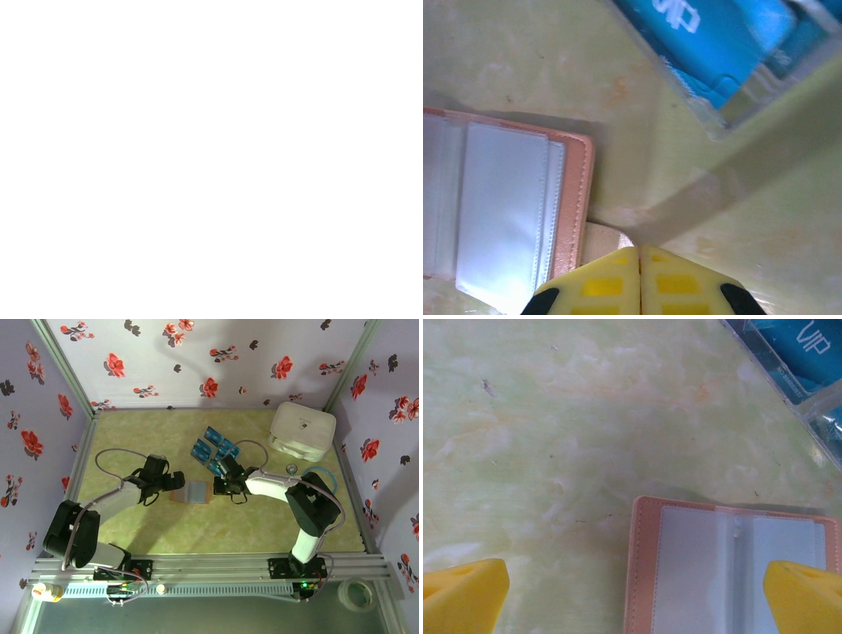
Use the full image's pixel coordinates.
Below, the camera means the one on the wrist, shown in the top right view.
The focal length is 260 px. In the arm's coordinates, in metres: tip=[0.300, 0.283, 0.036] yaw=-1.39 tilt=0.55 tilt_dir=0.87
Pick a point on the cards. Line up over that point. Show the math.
Cards: at (718, 46)
Spot straight below the gripper: (657, 237)
Gap right in the image ≈ 0.029 m
Gap up in the image ≈ 0.069 m
Image right, in the arm's axes = (cos(yaw), sin(yaw)) = (cos(-1.39), sin(-1.39)) = (0.180, -0.984)
Image up, in the arm's axes = (-sin(yaw), cos(yaw)) = (0.984, 0.180)
Move = gap right × image right + gap up × image up = 0.029 × (0.180, -0.984) + 0.069 × (0.984, 0.180) = (0.073, -0.016) m
Goal = tip + move = (0.300, 0.283) + (0.073, -0.016) = (0.373, 0.267) m
Length of the move = √(0.073² + (-0.016)²) = 0.075 m
Already lined up (within 0.02 m)? 0.075 ≥ 0.02, so no
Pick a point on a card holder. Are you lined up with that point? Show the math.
Card holder: at (508, 203)
Spot straight below the gripper: (657, 237)
Gap right in the image ≈ -0.076 m
Gap up in the image ≈ 0.015 m
Image right, in the arm's axes = (cos(yaw), sin(yaw)) = (cos(-1.39), sin(-1.39)) = (0.180, -0.984)
Image up, in the arm's axes = (-sin(yaw), cos(yaw)) = (0.984, 0.180)
Move = gap right × image right + gap up × image up = -0.076 × (0.180, -0.984) + 0.015 × (0.984, 0.180) = (0.001, 0.077) m
Goal = tip + move = (0.300, 0.283) + (0.001, 0.077) = (0.301, 0.360) m
Length of the move = √(0.001² + 0.077²) = 0.077 m
Lined up (within 0.02 m)? 0.077 ≥ 0.02, so no
